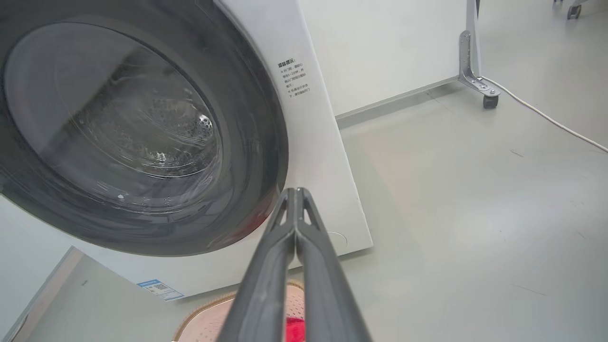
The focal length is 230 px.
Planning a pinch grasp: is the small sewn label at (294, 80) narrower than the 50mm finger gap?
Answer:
Yes.
